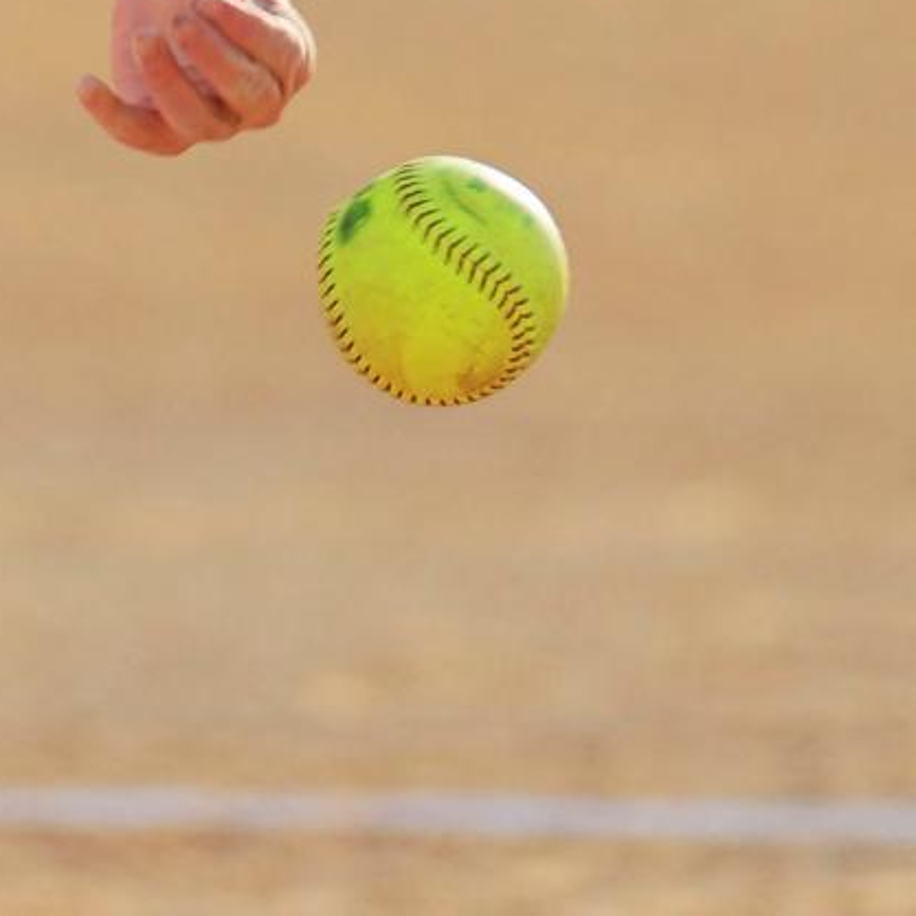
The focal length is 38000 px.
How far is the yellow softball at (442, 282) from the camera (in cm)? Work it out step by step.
Edges: (317, 282), (569, 282)
Actual size ≈ 9.5 cm
Size in the image = 569 - 317 = 252 px
Depth = focal length * actual size / size in the image = 38000 * 9.5 / 252 = 1432.5 cm
